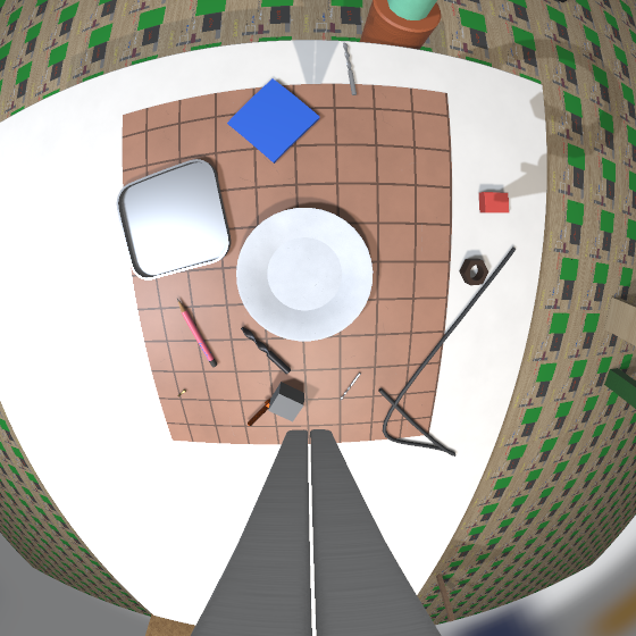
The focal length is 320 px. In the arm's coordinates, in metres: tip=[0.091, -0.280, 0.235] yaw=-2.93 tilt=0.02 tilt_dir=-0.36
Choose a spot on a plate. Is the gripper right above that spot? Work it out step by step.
Plate: at (304, 274)
Going straight down, the gripper lands at: (310, 273)
Error right in the picture ≈ -0.006 m
Error up in the picture ≈ -0.001 m
Picture right, in the arm's axes = (cos(yaw), sin(yaw)) = (cos(-2.93), sin(-2.93)) = (-0.978, -0.210)
Picture up, in the arm's axes = (-sin(yaw), cos(yaw)) = (0.210, -0.978)
Move = error right × picture right + error up × picture up = -0.006 × (-0.978, -0.210) + (-0.001) × (0.210, -0.978) = (0.006, 0.002) m
Goal = tip + move = (0.091, -0.280) + (0.006, 0.002) = (0.097, -0.278) m
Distance to move = √(0.006² + 0.002²) = 0.006 m
Lined up (within 0.02 m)? 0.006 < 0.02, so yes
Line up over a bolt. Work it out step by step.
Bolt: at (259, 412)
Going straight down, the gripper lands at: (310, 273)
Error right in the picture ≈ -0.074 m
Error up in the picture ≈ -0.198 m
Picture right, in the arm's axes = (cos(yaw), sin(yaw)) = (cos(-2.93), sin(-2.93)) = (-0.978, -0.210)
Picture up, in the arm's axes = (-sin(yaw), cos(yaw)) = (0.210, -0.978)
Move = error right × picture right + error up × picture up = -0.074 × (-0.978, -0.210) + (-0.198) × (0.210, -0.978) = (0.031, 0.209) m
Goal = tip + move = (0.091, -0.280) + (0.031, 0.209) = (0.122, -0.071) m
Distance to move = √(0.031² + 0.209²) = 0.211 m
Lined up before the move (within 0.02 m)? 0.211 ≥ 0.02, so no
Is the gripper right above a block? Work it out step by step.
Block: at (286, 401)
Going straight down, the gripper lands at: (310, 273)
Error right in the picture ≈ -0.032 m
Error up in the picture ≈ -0.162 m
Picture right, in the arm's axes = (cos(yaw), sin(yaw)) = (cos(-2.93), sin(-2.93)) = (-0.978, -0.210)
Picture up, in the arm's axes = (-sin(yaw), cos(yaw)) = (0.210, -0.978)
Move = error right × picture right + error up × picture up = -0.032 × (-0.978, -0.210) + (-0.162) × (0.210, -0.978) = (-0.003, 0.165) m
Goal = tip + move = (0.091, -0.280) + (-0.003, 0.165) = (0.088, -0.115) m
Distance to move = √((-0.003)² + 0.165²) = 0.165 m
Lined up (within 0.02 m)? 0.165 ≥ 0.02, so no
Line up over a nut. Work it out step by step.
Nut: at (479, 272)
Going straight down, the gripper lands at: (310, 273)
Error right in the picture ≈ 0.221 m
Error up in the picture ≈ 0.007 m
Picture right, in the arm's axes = (cos(yaw), sin(yaw)) = (cos(-2.93), sin(-2.93)) = (-0.978, -0.210)
Picture up, in the arm's axes = (-sin(yaw), cos(yaw)) = (0.210, -0.978)
Move = error right × picture right + error up × picture up = 0.221 × (-0.978, -0.210) + 0.007 × (0.210, -0.978) = (-0.215, -0.053) m
Goal = tip + move = (0.091, -0.280) + (-0.215, -0.053) = (-0.124, -0.333) m
Distance to move = √((-0.215)² + (-0.053)²) = 0.221 m
Lined up before the move (within 0.02 m)? 0.221 ≥ 0.02, so no
